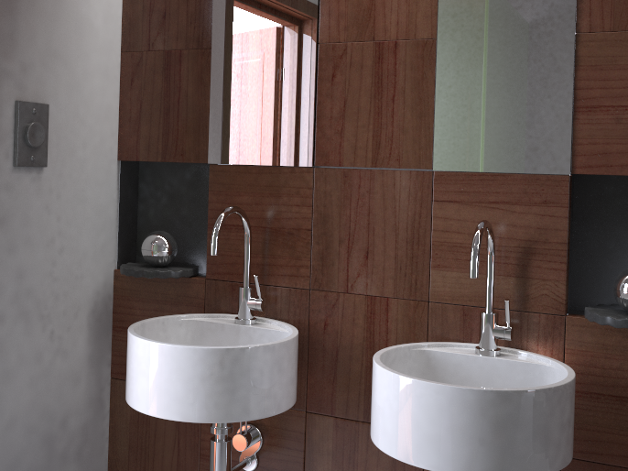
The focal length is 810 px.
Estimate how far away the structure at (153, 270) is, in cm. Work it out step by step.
Edges: (119, 269), (197, 273)
Actual span ≈ 22.2 cm
Span in the image = sqrt((197 - 119)^2 + (273 - 269)^2) = 78 px
Depth = focal length * actual span / span in the image = 810 * 22.2 / 78 = 230.5 cm
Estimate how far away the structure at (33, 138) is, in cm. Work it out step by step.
Edges: (31, 101), (29, 167)
Actual span ≈ 16.5 cm
Span in the image = sqrt((31 - 29)^2 + (167 - 101)^2) = 66 px
Depth = focal length * actual span / span in the image = 810 * 16.5 / 66 = 202.5 cm
